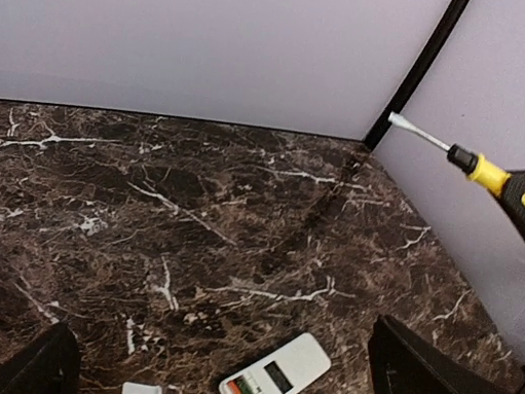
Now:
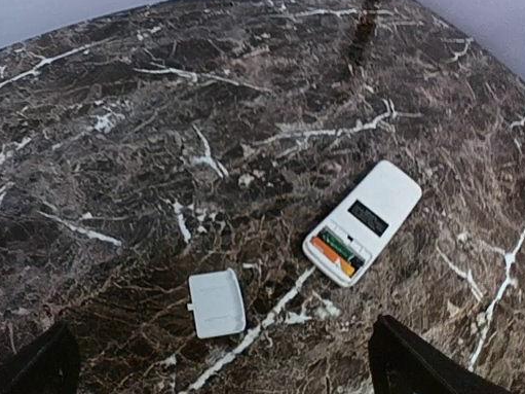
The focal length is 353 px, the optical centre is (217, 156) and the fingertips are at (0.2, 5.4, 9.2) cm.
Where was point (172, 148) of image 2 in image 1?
[139, 271]
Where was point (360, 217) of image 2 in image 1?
[272, 375]
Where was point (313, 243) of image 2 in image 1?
[228, 385]
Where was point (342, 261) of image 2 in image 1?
out of view
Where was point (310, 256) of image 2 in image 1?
out of view
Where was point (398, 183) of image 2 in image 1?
[311, 355]
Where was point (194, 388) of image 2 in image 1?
out of view
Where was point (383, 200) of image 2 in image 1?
[295, 366]
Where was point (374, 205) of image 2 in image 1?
[286, 368]
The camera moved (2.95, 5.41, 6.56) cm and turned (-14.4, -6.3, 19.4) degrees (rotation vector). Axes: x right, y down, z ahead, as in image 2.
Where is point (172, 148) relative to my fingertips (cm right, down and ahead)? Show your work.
In image 1: (139, 271)
Lens distortion: too large to triangulate
Estimated depth ~ 34.0 cm
Right of the camera = (x - centre x) * depth / focal length = (172 - 217) * 34.0 / 353 = -4.3 cm
Down from the camera = (y - centre y) * depth / focal length = (148 - 156) * 34.0 / 353 = -0.8 cm
Offset = (right, down, depth) - fingertips = (-4.3, -0.8, 34.0) - (0.2, 5.4, 9.2) = (-4.5, -6.2, 24.8) cm
Is that point where the fingertips would close? no
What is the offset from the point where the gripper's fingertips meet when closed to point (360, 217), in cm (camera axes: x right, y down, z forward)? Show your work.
In image 1: (272, 375)
Lens distortion: too large to triangulate
Estimated depth ~ 27.5 cm
Right of the camera ~ 11.9 cm
Down from the camera ~ 5.1 cm
Offset = (right, down, depth) - fingertips = (11.9, 5.1, 27.5) - (0.2, 5.4, 9.2) = (11.7, -0.3, 18.3) cm
Is that point where the fingertips would close? no
